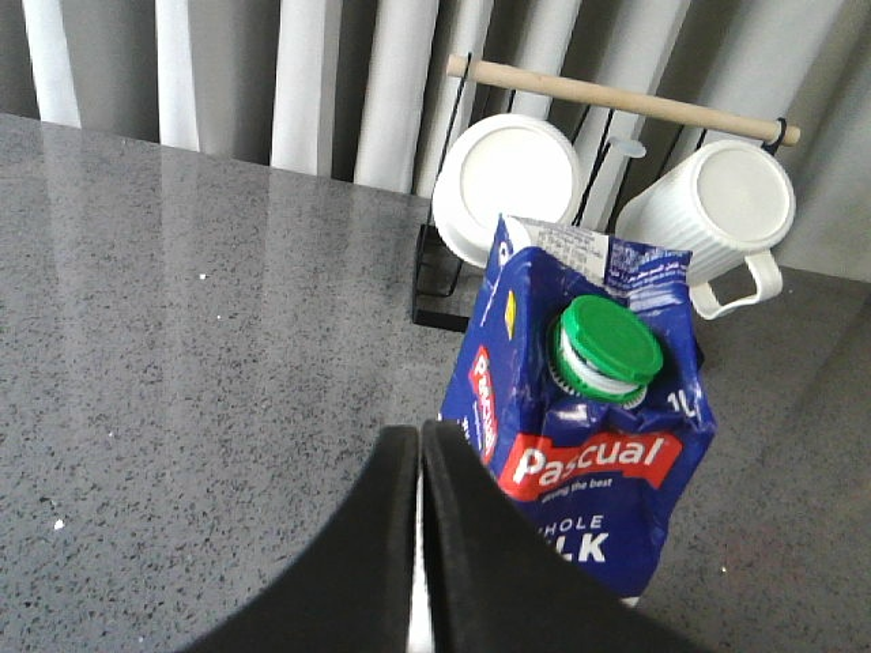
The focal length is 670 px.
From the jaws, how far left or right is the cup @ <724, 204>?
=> 18.1cm right
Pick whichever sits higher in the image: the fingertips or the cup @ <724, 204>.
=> the cup @ <724, 204>
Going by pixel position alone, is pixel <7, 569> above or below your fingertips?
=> below
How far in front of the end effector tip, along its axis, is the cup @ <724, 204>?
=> about 30.8cm
